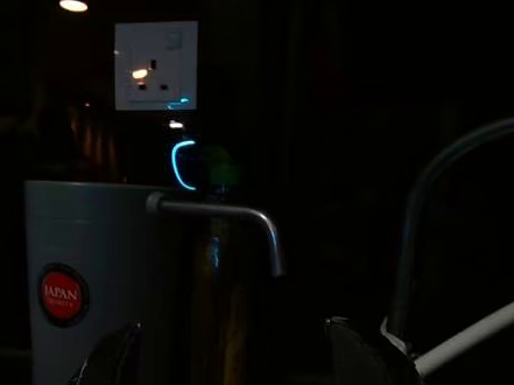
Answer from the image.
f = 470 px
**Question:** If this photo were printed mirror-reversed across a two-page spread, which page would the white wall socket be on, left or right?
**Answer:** Right

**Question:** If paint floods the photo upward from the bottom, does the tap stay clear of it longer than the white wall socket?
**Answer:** No

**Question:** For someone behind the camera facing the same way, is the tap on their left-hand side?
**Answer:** Yes

